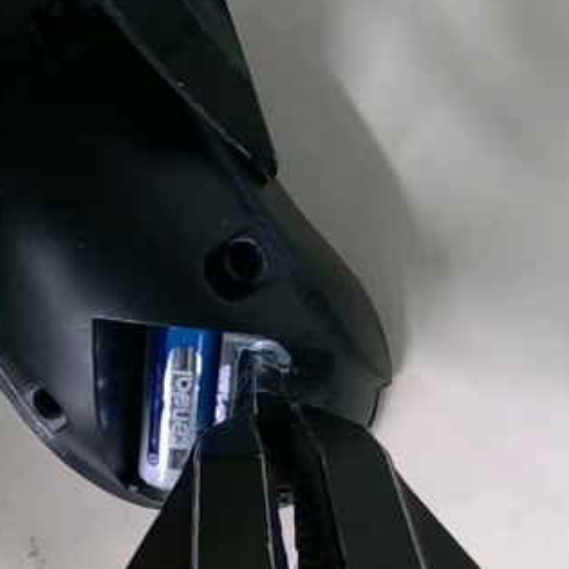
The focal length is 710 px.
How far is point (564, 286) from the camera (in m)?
0.115
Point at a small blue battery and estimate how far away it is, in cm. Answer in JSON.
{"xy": [181, 354], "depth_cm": 11.0}
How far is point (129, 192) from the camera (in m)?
0.102
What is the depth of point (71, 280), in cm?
10.6
